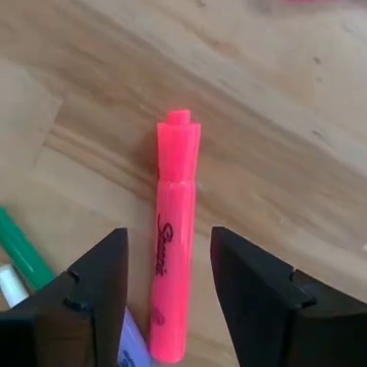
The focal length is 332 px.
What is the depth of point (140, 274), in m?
0.168
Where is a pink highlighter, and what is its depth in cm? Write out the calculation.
Position in the image: (172, 254)
Edge pixels: (155, 235), (193, 237)
Span in pixels = √((193 - 155)² + (237 - 235)²) = 38 px
True span ≈ 1.7 cm
Distance from the camera = focal length × true span / span in pixels = 332 × 1.7 / 38 = 14.9 cm
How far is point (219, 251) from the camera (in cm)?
9.4
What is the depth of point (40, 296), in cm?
6.3
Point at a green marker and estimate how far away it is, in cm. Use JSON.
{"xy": [17, 250], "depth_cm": 15.0}
